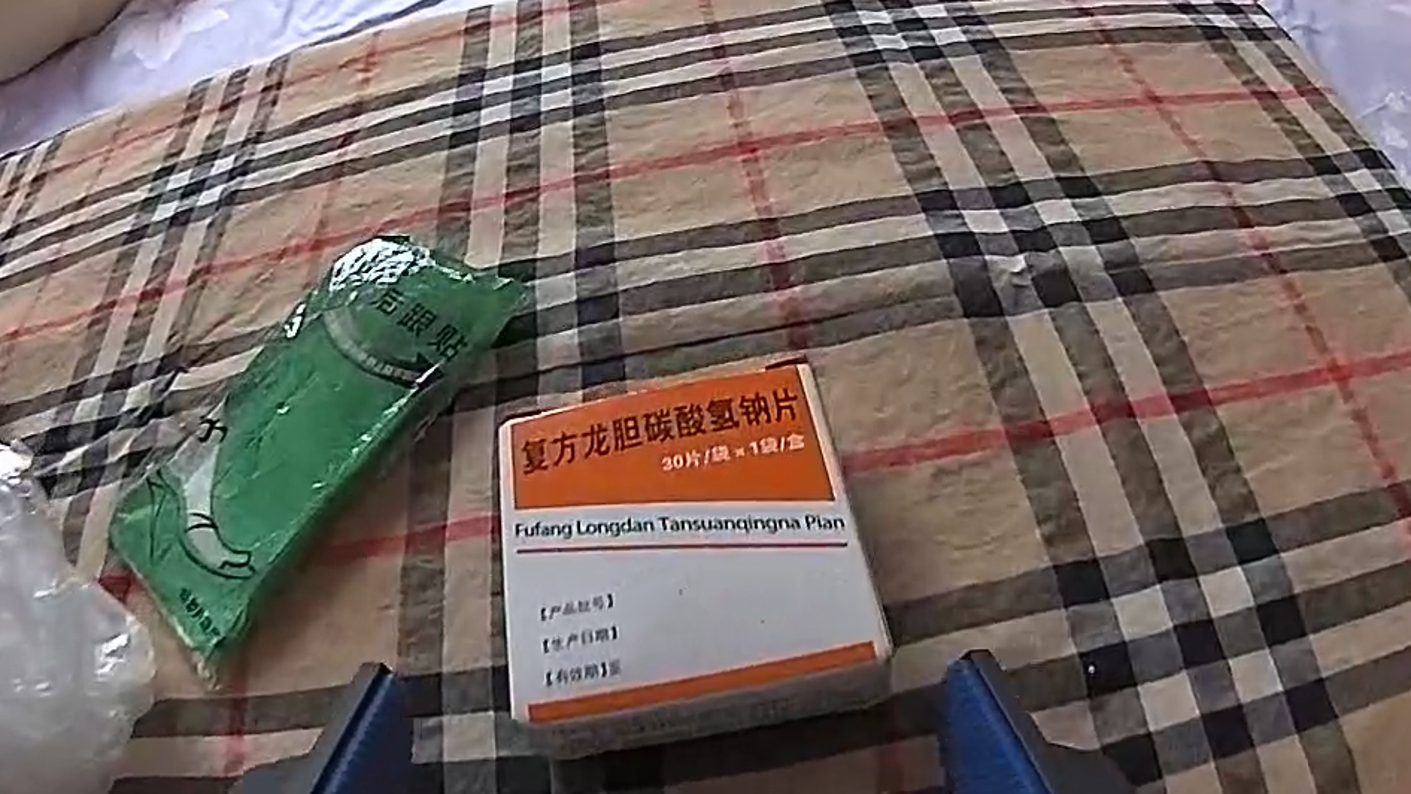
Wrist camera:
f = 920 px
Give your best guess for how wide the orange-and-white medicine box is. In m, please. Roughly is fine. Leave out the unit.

0.05

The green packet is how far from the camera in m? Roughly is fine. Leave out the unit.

0.16

